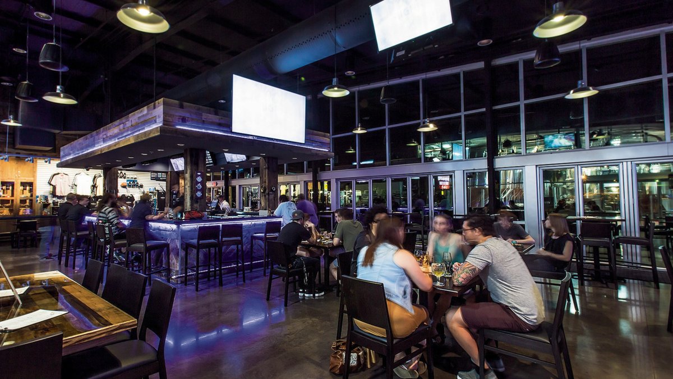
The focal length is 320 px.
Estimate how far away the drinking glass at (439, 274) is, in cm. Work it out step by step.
Edge pixels: (438, 262), (438, 286)
True size ≈ 21.6 cm
Size in pixels = 286 - 262 = 24 px
Distance = focal length × true size / size in pixels = 320 × 21.6 / 24 = 288.0 cm
